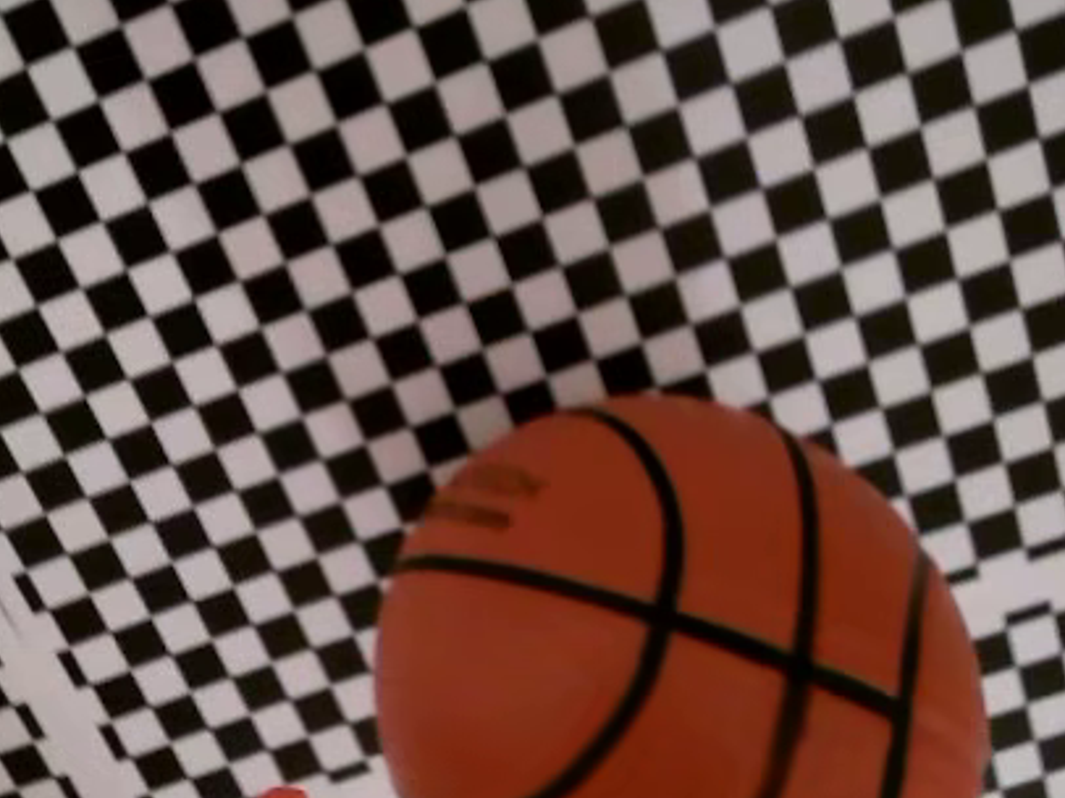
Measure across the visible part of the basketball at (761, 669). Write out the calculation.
Physical span ≈ 5.6 cm
Opposite edges: (376, 669), (977, 669)
Apparent span = 977 - 376 = 601 px
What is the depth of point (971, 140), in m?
0.113
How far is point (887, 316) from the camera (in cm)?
11.9
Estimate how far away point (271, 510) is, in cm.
12.9
